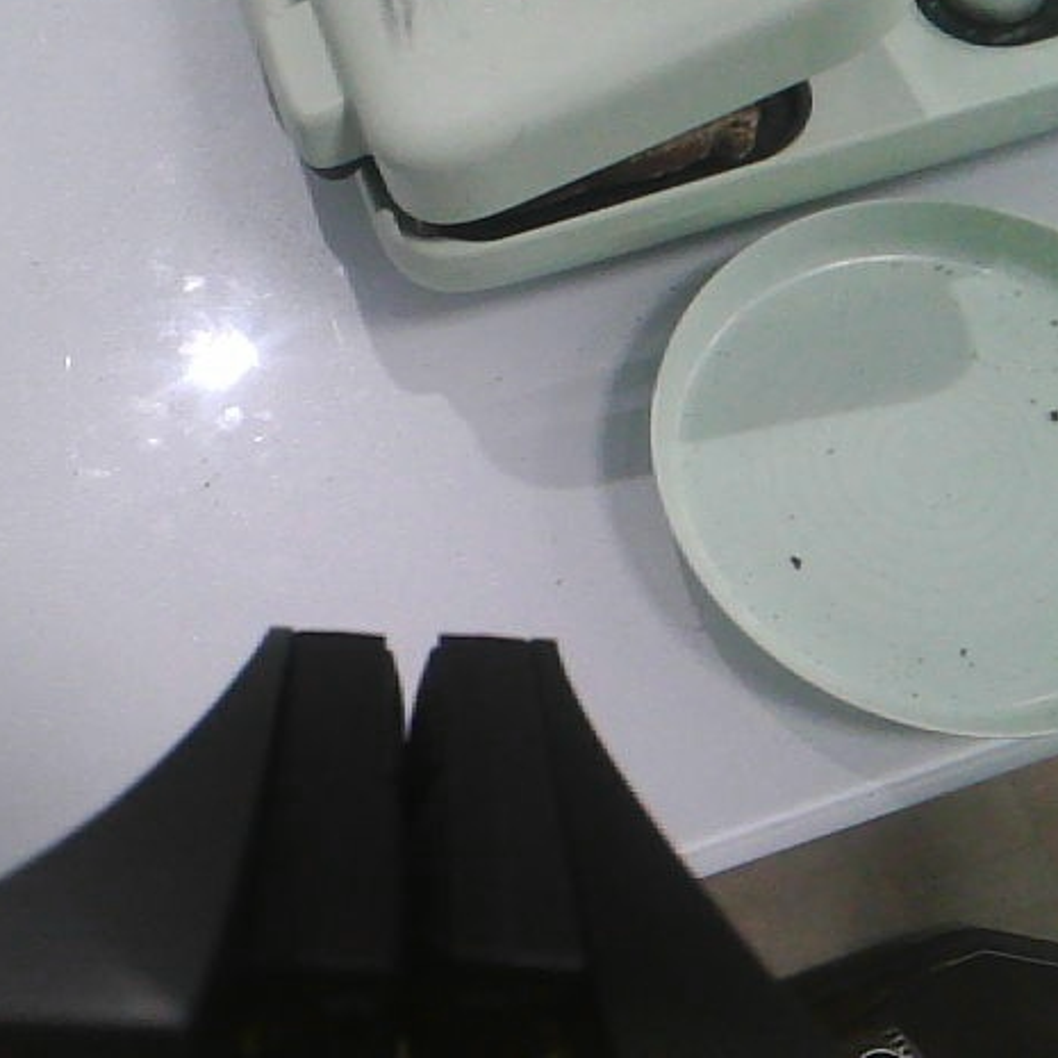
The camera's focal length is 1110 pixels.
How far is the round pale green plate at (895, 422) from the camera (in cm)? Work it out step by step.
Physical size ≈ 17.7 cm
Opposite edges: (896, 203), (896, 717)
Apparent size = 717 - 203 = 514 px
Distance from the camera = focal length · physical size / apparent size = 1110 · 17.7 / 514 = 38.2 cm
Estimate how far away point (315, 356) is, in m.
0.408
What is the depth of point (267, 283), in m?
0.422
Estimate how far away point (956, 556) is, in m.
0.359
